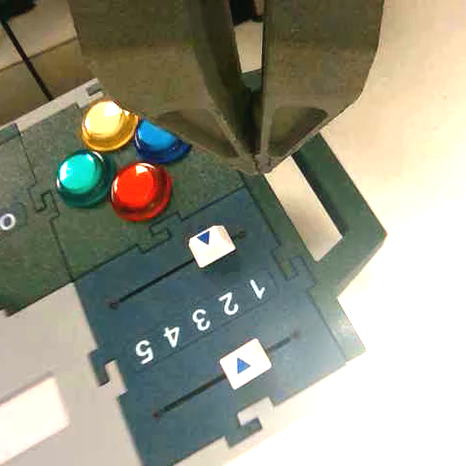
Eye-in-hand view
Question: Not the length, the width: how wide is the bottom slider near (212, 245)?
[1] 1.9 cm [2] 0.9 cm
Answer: 1

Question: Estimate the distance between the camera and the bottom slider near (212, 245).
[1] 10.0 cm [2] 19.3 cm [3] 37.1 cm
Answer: 2

